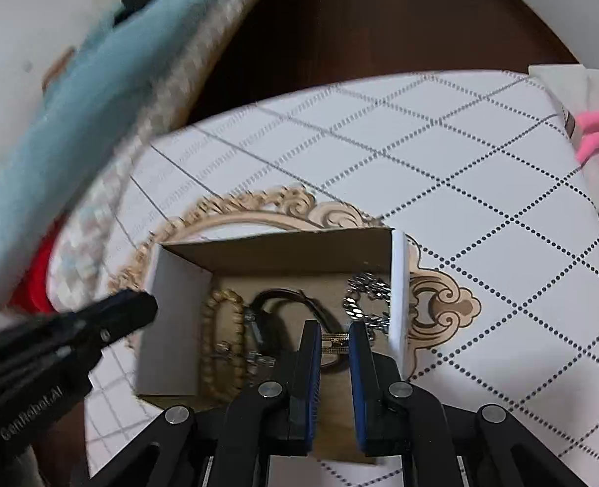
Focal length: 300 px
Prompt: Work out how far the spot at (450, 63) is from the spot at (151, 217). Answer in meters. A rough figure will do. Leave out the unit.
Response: 1.02

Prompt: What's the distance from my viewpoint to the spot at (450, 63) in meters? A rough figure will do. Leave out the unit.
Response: 0.81

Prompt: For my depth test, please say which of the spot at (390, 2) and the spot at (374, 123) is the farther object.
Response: spot at (390, 2)

